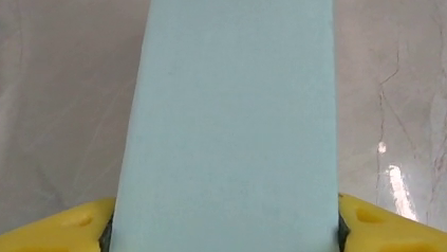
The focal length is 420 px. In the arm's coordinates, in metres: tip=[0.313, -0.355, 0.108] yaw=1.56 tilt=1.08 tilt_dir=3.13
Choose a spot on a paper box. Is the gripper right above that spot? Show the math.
Paper box: at (237, 87)
Spot straight below the gripper: (218, 224)
Offset right in the image ~ 0.004 m
Offset up in the image ~ 0.018 m
Image right, in the arm's axes = (cos(yaw), sin(yaw)) = (cos(1.56), sin(1.56)) = (0.011, 1.000)
Image up, in the arm's axes = (-sin(yaw), cos(yaw)) = (-1.000, 0.011)
Move = offset right * image right + offset up * image up = 0.004 * (0.011, 1.000) + 0.018 * (-1.000, 0.011) = (-0.018, 0.004) m
Target = tip + move = (0.313, -0.355) + (-0.018, 0.004) = (0.295, -0.351) m
Distance to move = sqrt((-0.018)**2 + 0.004**2) = 0.018 m
Lined up (within 0.02 m)? 0.018 < 0.02, so yes
